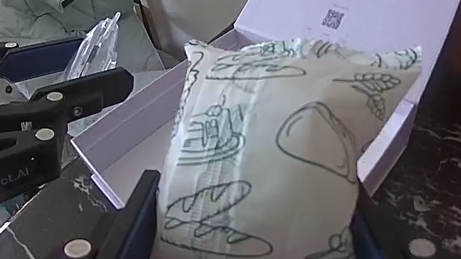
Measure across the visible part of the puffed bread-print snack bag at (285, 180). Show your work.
Physical size ≈ 5.4 cm
Opposite edges: (164, 162), (358, 191)
Apparent size = √((358 - 164)² + (191 - 162)²) = 196 px
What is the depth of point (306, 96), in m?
0.094
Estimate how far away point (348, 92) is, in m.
0.096
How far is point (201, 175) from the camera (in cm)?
9.4
